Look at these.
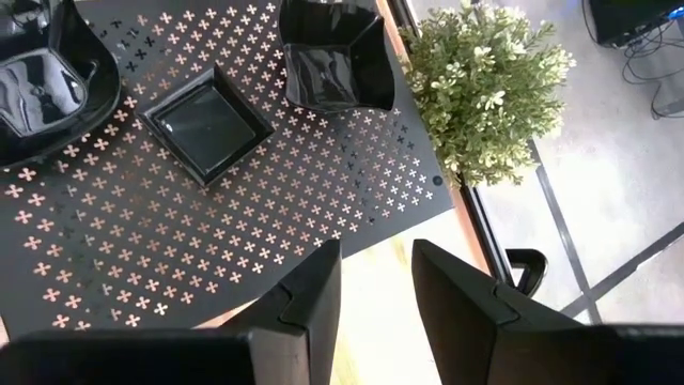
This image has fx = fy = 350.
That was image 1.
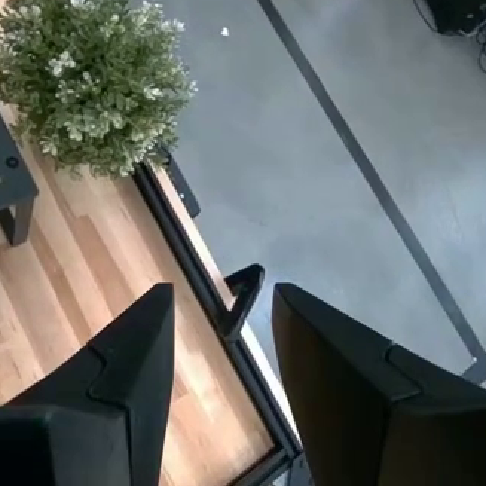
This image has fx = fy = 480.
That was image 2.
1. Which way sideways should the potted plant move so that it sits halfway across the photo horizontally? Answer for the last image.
Right.
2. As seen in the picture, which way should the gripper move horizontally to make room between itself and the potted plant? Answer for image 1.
Left.
